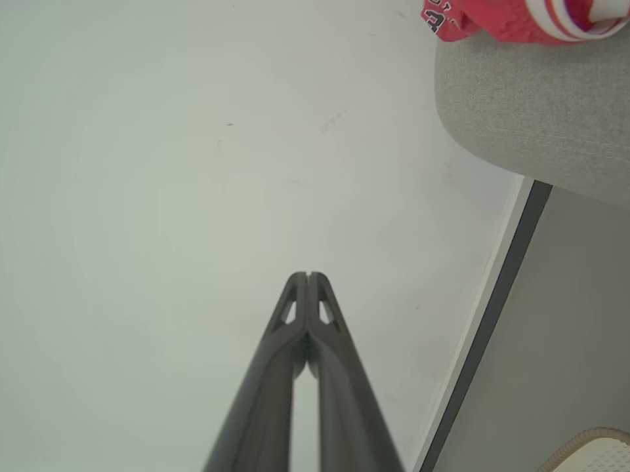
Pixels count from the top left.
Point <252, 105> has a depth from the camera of 529 mm.
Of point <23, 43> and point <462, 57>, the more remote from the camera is point <23, 43>.
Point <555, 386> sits 550 mm from the camera.
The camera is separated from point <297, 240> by 613 mm.
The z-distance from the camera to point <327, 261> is 631 mm.
